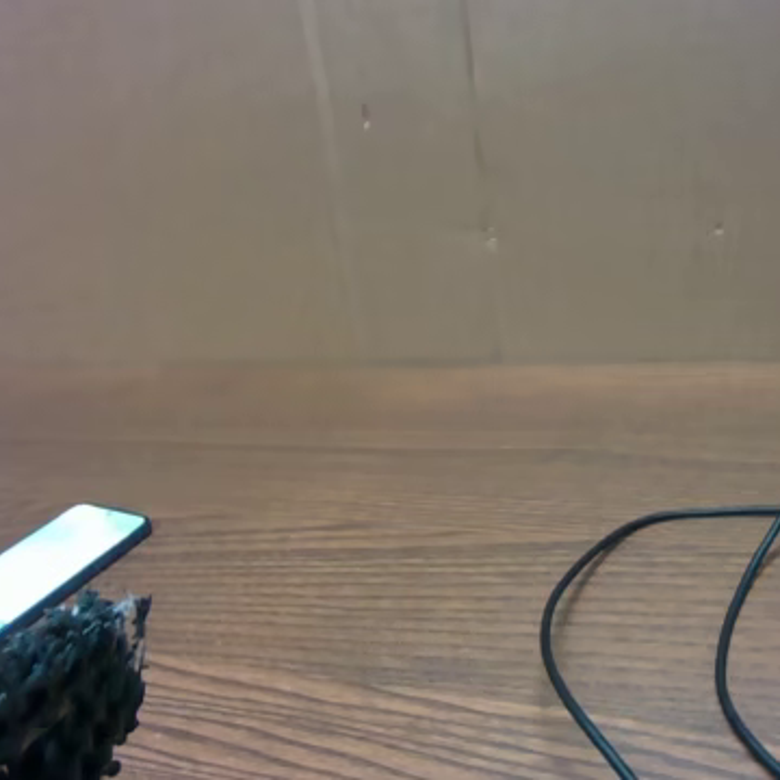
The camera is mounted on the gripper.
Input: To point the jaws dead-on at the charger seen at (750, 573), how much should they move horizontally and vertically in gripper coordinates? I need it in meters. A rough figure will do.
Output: 0.13 meters right, then 0.17 meters down
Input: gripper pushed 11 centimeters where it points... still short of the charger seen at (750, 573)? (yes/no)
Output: Yes
